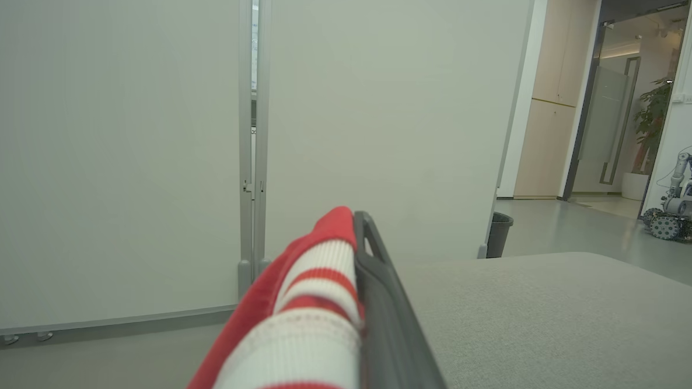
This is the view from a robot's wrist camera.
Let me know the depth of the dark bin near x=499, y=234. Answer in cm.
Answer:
About 141.9 cm.
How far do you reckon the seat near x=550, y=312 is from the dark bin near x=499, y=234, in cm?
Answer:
About 98.1 cm.
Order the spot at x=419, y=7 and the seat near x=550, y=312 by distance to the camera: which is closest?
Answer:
The seat near x=550, y=312.
